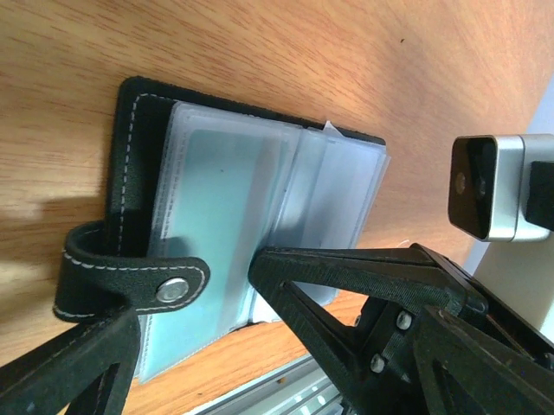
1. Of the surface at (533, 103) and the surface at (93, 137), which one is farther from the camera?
The surface at (533, 103)
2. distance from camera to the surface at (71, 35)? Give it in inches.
Approximately 3.1 inches
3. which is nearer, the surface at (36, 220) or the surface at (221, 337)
The surface at (36, 220)
